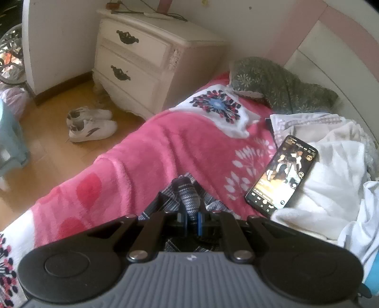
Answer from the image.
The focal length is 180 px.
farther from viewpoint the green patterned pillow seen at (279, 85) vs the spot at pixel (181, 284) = The green patterned pillow seen at (279, 85)
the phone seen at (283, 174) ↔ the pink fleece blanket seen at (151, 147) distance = 0.24 meters
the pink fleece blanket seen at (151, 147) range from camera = 0.28 meters
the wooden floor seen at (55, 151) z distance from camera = 0.67 meters
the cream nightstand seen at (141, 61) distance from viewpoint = 0.62 meters
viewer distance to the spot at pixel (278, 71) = 0.51 meters
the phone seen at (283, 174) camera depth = 0.29 meters
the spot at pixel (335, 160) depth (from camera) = 0.27 meters
